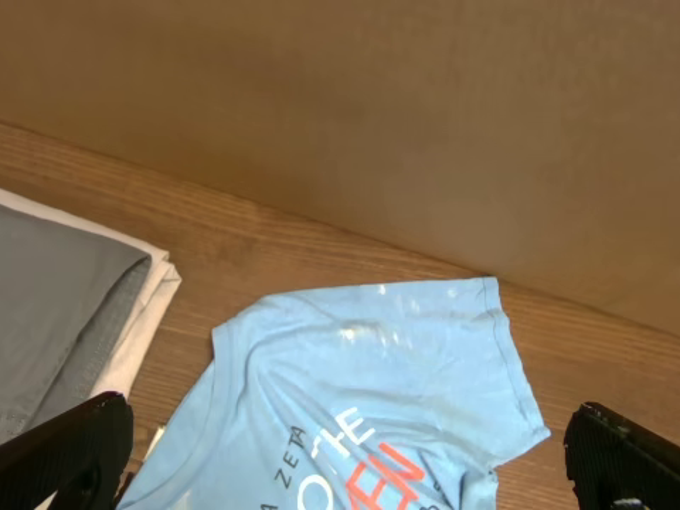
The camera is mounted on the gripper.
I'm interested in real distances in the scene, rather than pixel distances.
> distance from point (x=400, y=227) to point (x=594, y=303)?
Straight line: 273mm.
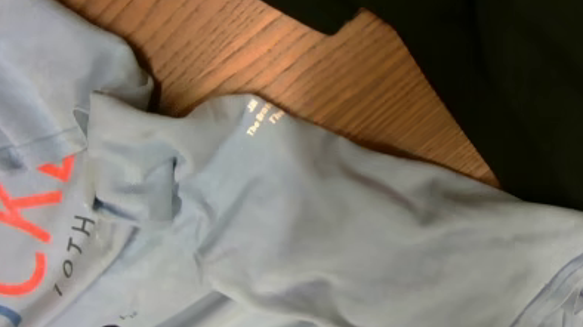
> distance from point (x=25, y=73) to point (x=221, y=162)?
Straight line: 131mm.
